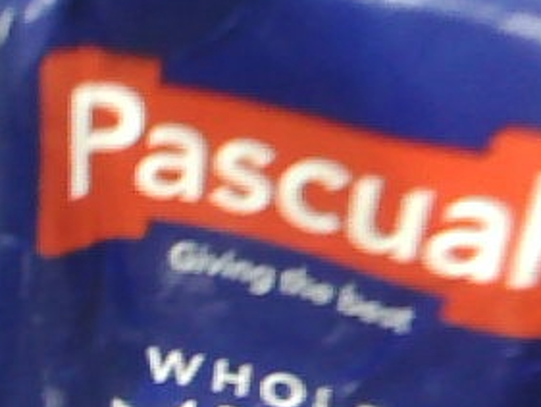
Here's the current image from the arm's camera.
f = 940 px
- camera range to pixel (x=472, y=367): 9.9 cm.
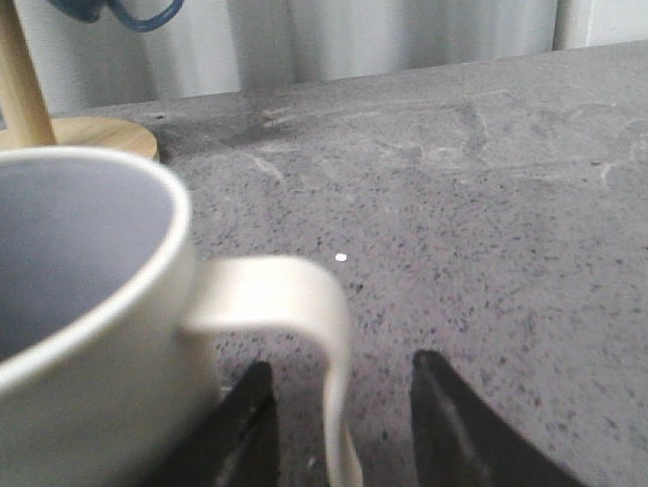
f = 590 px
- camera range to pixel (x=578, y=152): 33.0 cm.
